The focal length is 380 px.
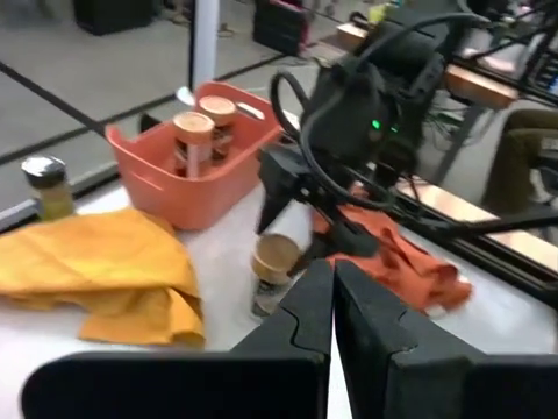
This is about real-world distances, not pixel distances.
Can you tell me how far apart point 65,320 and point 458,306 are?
1.790ft

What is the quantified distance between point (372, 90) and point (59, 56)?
10.731 ft

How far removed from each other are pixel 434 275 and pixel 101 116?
2383 mm

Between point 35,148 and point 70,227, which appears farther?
point 35,148

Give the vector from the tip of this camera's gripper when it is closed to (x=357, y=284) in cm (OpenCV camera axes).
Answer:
(0.2, -0.3, -2.4)

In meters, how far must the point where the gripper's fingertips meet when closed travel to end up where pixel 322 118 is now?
0.235

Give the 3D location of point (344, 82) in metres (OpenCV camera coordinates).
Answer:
(0.055, -0.106, 0.311)

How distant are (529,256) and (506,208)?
1.470m

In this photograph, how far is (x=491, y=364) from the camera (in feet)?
0.111

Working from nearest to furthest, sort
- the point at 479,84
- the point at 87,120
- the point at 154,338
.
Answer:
the point at 154,338, the point at 479,84, the point at 87,120

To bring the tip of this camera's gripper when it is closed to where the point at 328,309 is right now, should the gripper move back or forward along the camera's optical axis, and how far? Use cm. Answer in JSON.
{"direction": "back", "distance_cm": 3.6}

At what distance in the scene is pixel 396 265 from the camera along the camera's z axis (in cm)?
54.9

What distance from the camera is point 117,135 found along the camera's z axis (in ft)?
1.843

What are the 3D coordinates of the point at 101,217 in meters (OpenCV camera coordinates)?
(-0.238, 0.010, 0.520)

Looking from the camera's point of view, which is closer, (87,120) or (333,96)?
(333,96)

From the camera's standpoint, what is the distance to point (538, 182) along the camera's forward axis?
1.960m

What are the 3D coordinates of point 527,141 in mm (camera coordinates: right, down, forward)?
(1285, -352, 1866)

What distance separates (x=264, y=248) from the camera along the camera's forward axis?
44.0 centimetres

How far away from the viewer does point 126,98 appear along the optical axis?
2621 millimetres

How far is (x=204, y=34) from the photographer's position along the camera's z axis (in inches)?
100.35

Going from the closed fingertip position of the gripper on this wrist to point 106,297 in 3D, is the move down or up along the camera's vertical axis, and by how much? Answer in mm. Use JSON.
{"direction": "down", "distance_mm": 85}

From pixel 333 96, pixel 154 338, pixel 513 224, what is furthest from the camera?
pixel 513 224

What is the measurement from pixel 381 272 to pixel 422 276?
0.188ft

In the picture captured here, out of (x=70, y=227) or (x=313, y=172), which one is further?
(x=70, y=227)

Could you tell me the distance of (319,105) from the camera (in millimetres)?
325

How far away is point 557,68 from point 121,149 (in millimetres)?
1853

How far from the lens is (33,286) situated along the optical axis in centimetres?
44.0
